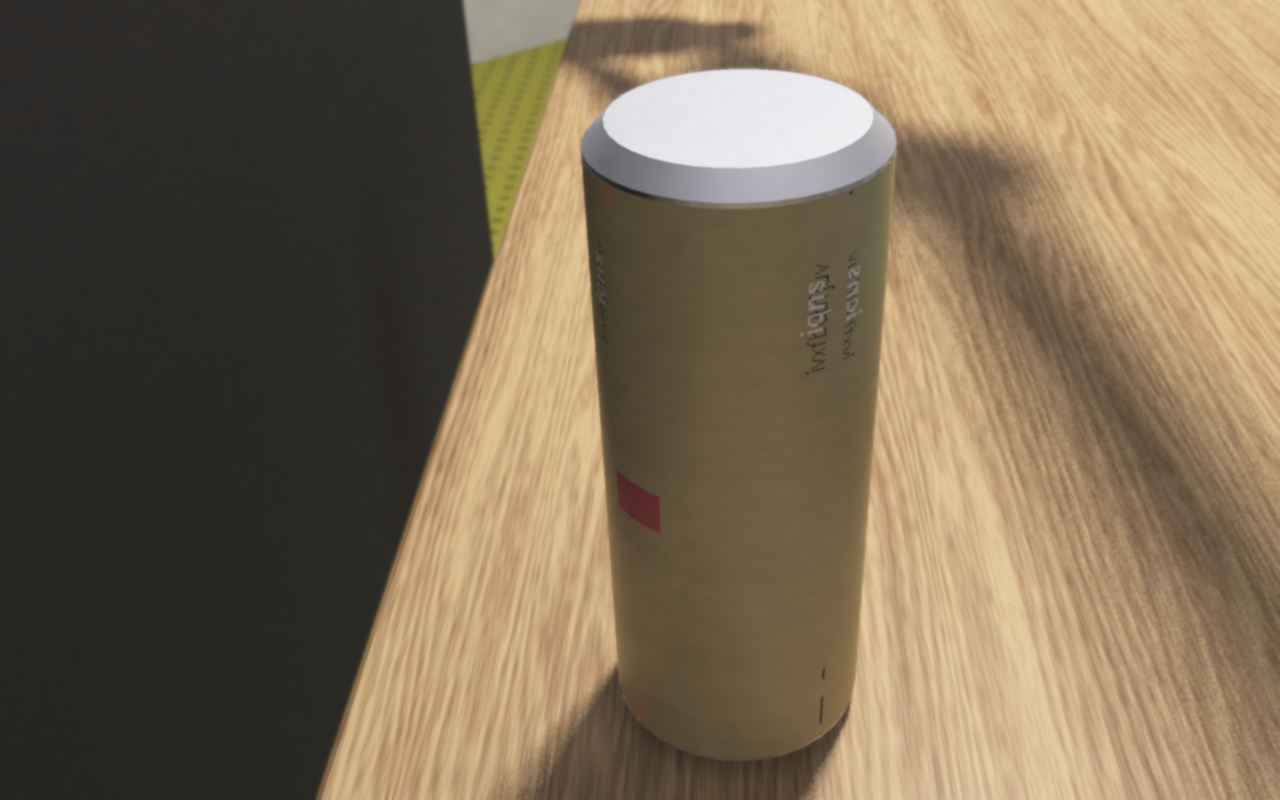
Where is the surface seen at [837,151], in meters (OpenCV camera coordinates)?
(0.031, -0.039, 0.193)

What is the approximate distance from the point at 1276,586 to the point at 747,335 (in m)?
0.178

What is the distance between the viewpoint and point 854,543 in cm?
24.0

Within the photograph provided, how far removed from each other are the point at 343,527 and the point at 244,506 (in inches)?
5.56

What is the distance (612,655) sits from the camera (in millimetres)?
290

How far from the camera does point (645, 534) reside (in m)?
0.233

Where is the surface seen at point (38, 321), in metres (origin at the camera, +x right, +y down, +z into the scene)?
(-0.183, -0.024, 0.377)

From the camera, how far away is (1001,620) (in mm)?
294

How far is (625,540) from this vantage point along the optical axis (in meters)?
0.240

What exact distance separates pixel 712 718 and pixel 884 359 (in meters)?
0.173

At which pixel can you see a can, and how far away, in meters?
(738, 395), 0.207 meters

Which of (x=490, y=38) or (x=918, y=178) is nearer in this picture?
(x=918, y=178)

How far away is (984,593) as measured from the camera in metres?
0.302

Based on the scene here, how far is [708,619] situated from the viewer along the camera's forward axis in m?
0.236

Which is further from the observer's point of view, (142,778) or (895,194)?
(895,194)

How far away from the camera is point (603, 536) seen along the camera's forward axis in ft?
1.069

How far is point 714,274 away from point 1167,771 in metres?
0.150

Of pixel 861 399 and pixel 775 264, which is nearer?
pixel 775 264
